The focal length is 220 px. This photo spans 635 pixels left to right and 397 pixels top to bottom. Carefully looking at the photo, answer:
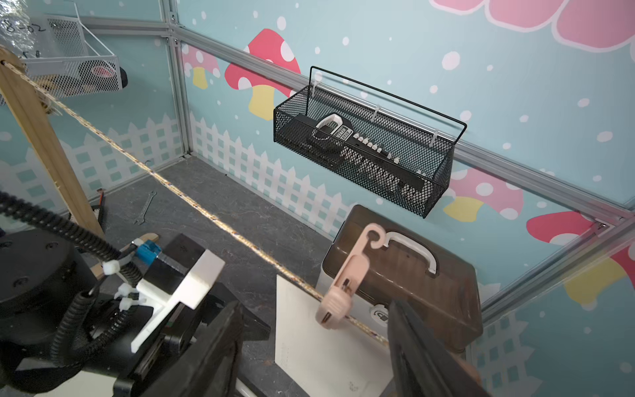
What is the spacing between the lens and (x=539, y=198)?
47.2cm

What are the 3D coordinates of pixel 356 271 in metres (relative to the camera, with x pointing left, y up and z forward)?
(-0.027, -0.045, 0.134)

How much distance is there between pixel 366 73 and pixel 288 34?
229 mm

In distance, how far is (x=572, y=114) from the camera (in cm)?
39.5

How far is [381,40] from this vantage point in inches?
19.36

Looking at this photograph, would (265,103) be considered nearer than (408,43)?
No

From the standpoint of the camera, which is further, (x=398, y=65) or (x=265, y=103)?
(x=265, y=103)

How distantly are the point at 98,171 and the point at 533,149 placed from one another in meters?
1.167

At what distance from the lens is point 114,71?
51.9 cm

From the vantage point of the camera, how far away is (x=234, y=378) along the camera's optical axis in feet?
0.302

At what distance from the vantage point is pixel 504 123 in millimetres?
446

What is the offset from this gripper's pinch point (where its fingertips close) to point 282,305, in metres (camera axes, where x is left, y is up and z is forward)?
(0.026, -0.038, 0.092)

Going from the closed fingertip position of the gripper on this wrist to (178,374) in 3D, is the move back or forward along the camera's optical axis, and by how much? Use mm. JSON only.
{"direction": "back", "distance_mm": 30}

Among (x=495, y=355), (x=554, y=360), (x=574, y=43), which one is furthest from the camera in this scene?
(x=495, y=355)

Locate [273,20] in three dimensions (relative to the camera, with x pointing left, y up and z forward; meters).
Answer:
(0.103, 0.419, 0.581)

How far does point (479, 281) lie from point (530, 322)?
123 mm

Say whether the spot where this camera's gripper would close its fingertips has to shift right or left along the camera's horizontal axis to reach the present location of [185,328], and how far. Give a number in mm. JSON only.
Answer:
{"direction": "left", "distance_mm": 120}

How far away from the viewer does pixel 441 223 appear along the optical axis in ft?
1.968

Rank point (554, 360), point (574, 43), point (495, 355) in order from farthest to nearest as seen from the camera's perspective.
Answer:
point (495, 355) > point (554, 360) > point (574, 43)

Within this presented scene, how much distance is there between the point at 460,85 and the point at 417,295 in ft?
1.339

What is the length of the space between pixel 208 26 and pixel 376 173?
66.0 centimetres

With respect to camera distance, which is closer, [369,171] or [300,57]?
[369,171]

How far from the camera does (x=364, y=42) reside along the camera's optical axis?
509mm

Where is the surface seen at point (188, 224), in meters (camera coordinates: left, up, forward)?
(0.384, -0.093, 0.685)

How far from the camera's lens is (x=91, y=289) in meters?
0.178

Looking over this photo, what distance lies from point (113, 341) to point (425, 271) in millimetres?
512

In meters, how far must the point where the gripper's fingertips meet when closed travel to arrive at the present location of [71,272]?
0.198
